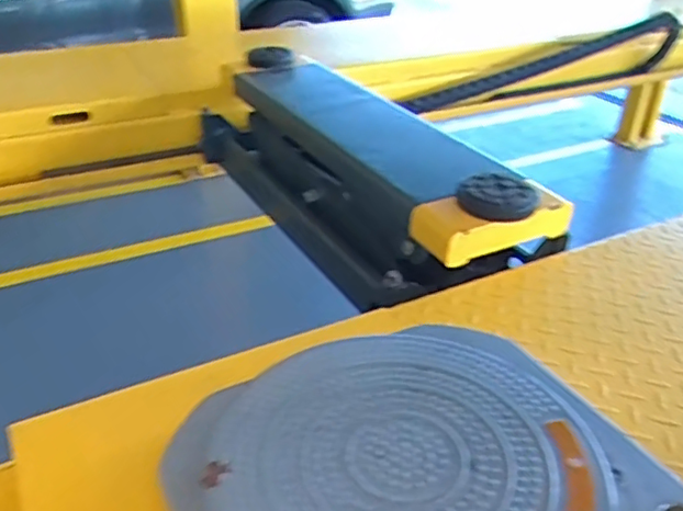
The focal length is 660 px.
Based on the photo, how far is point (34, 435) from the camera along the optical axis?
2.027 feet

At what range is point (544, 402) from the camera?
0.612 m

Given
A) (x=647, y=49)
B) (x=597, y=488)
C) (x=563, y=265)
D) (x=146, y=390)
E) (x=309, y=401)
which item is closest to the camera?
(x=597, y=488)

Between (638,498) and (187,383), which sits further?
(187,383)

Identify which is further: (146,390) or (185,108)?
(185,108)

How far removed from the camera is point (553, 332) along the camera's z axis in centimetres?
77.9

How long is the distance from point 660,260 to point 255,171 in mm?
832

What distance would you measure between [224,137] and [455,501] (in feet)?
3.739

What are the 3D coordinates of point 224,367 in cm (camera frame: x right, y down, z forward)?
(-12.6, 12.2, 70.9)

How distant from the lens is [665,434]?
0.649 meters

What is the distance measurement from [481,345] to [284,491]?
0.883ft

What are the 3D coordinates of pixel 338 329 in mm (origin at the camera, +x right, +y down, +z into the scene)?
(-3, 89, 788)

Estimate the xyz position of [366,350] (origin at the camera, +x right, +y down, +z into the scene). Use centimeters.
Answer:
(2.5, 9.7, 67.3)

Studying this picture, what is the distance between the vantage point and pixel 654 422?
2.180 feet

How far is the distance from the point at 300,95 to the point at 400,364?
3.051 ft

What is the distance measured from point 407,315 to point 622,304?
27.5cm

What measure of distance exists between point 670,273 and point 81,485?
30.08 inches

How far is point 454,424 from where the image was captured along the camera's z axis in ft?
1.933

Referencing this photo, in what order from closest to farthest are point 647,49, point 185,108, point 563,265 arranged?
1. point 563,265
2. point 185,108
3. point 647,49

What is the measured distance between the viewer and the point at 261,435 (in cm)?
57.1

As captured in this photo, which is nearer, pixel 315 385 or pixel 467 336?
pixel 315 385

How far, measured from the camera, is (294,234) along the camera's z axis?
125.2 centimetres

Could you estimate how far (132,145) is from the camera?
4.896ft
